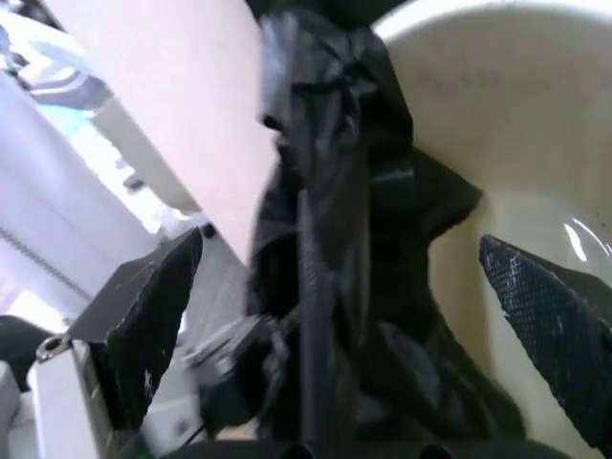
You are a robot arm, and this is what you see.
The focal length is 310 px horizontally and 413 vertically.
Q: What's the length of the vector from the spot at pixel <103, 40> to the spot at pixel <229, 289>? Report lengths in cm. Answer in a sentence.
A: A string stretched from the spot at pixel <103, 40> to the spot at pixel <229, 289> would measure 62.2 centimetres.
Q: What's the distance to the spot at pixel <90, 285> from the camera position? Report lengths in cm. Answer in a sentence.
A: Seen from the camera, the spot at pixel <90, 285> lies at a depth of 108.4 centimetres.
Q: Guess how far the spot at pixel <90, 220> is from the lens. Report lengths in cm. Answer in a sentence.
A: The z-distance from the camera to the spot at pixel <90, 220> is 108.8 centimetres.
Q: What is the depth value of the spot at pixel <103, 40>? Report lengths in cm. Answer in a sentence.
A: From the viewpoint of this photo, the spot at pixel <103, 40> is 53.2 centimetres away.
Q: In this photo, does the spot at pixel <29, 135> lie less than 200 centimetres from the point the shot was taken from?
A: yes
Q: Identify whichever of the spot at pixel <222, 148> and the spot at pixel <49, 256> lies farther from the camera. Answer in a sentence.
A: From the camera's viewpoint, the farther of the spot at pixel <222, 148> and the spot at pixel <49, 256> is the spot at pixel <49, 256>.
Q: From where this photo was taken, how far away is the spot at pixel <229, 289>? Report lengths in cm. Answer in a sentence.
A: Along the camera's viewing axis, the spot at pixel <229, 289> is 100.5 centimetres out.
